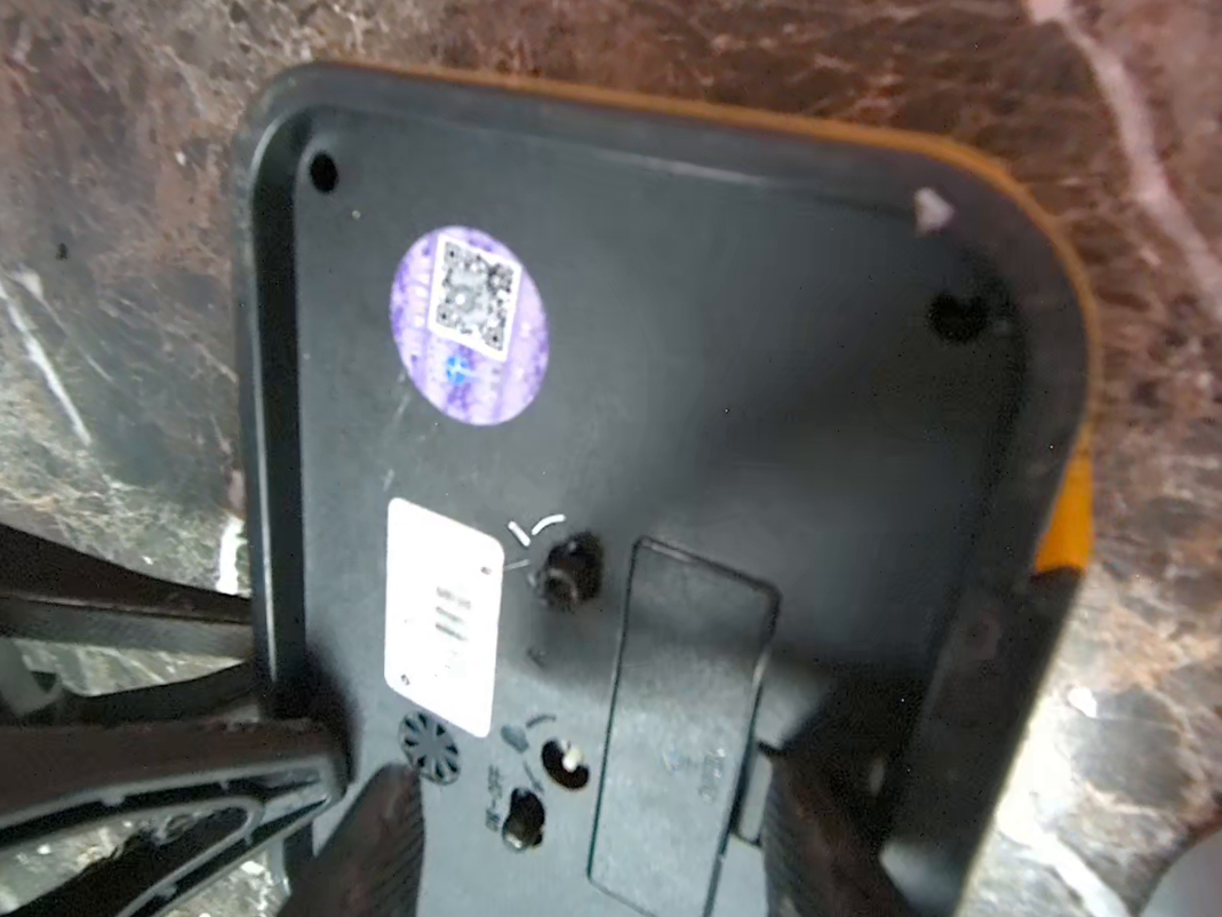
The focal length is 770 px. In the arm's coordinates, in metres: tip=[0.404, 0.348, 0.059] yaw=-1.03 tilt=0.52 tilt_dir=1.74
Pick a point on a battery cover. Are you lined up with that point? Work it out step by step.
Battery cover: pixel (672, 725)
Spot straight below the gripper: (620, 750)
Offset right in the picture ≈ 0.006 m
Offset up in the picture ≈ 0.007 m
Picture right, in the arm's axes = (cos(yaw), sin(yaw)) = (cos(-1.03), sin(-1.03)) = (0.515, -0.857)
Picture up, in the arm's axes = (-sin(yaw), cos(yaw)) = (0.857, 0.515)
Move = offset right × picture right + offset up × picture up = 0.006 × (0.515, -0.857) + 0.007 × (0.857, 0.515) = (0.009, -0.002) m
New position = tip + move = (0.404, 0.348) + (0.009, -0.002) = (0.413, 0.346) m
Length of the move = √(0.009² + (-0.002)²) = 0.009 m
Lined up (within 0.02 m)? 0.009 < 0.02, so yes
